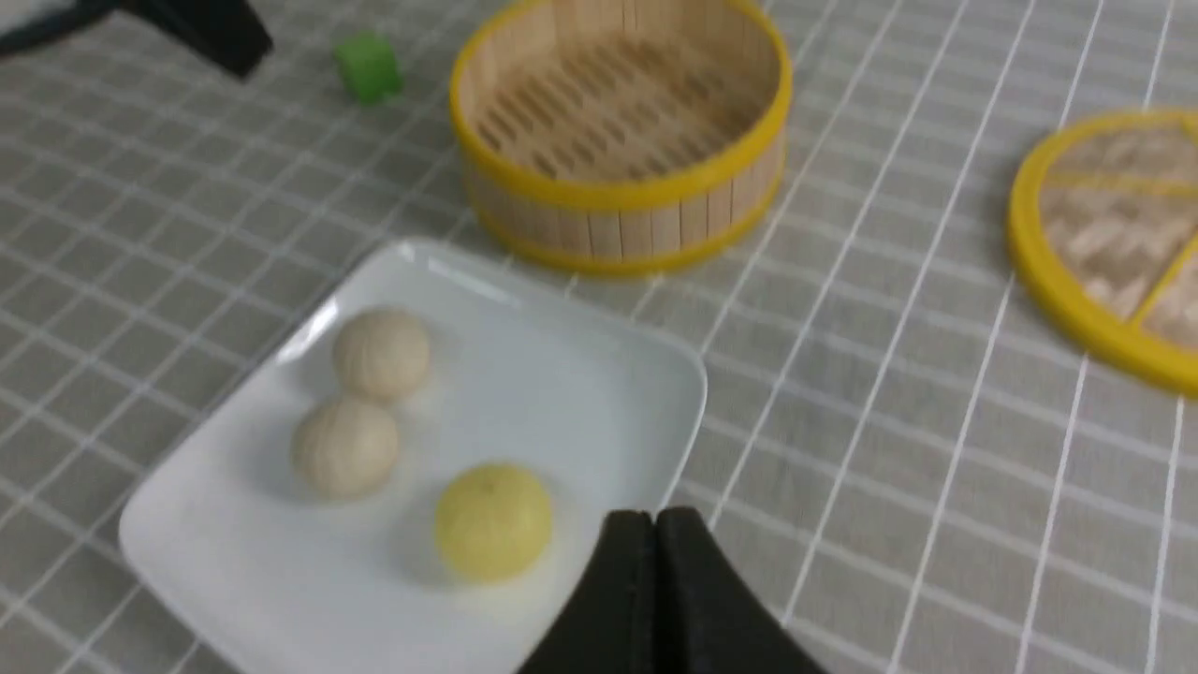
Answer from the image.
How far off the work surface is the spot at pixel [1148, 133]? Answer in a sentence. Its height is 0.024m.
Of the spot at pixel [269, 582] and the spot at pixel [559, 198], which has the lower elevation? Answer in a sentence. It's the spot at pixel [269, 582].
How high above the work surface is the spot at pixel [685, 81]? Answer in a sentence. It's 0.035m up.
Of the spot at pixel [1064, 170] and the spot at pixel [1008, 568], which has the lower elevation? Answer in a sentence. It's the spot at pixel [1008, 568].
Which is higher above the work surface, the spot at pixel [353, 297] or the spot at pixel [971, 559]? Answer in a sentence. The spot at pixel [353, 297] is higher.
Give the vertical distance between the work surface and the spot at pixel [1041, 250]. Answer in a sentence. Its height is 0.019m.
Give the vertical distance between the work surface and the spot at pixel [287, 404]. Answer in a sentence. Its height is 0.016m.
